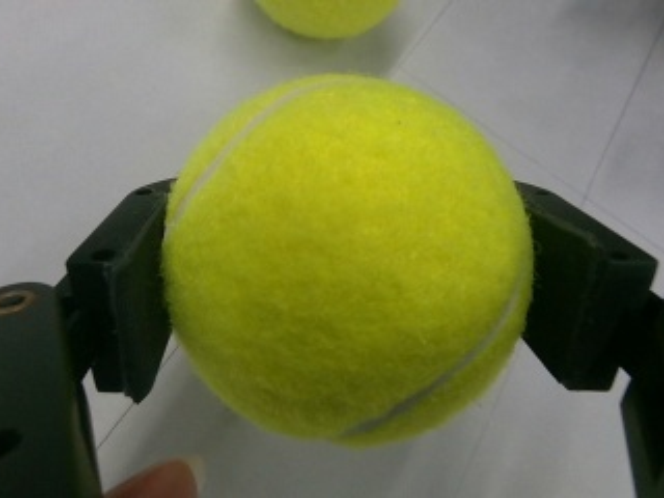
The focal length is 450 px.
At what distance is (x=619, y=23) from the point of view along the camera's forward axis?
235 mm

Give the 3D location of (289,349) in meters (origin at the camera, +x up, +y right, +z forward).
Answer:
(-0.017, -0.007, 0.074)

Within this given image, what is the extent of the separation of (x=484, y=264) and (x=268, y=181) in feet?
0.125

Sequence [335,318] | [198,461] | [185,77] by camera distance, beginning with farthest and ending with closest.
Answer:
[185,77], [198,461], [335,318]

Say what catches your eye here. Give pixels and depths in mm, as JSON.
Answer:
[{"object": "yellow tennis ball", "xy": [347, 254], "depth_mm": 71}]

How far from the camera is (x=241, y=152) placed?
3.00 inches

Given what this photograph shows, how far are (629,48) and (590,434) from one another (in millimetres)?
189

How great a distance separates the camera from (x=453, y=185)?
0.076m

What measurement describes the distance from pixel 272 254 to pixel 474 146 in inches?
1.64

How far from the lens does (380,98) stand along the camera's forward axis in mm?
80

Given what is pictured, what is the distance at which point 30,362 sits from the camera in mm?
59

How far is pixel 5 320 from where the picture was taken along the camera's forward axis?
0.066 meters

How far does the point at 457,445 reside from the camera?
0.460ft

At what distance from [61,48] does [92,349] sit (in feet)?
0.415

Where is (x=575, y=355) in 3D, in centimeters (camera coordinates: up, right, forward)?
(-2.0, 4.5, 8.6)

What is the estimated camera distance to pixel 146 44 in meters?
0.161

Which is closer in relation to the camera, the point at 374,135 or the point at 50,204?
the point at 374,135

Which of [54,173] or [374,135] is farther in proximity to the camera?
[54,173]
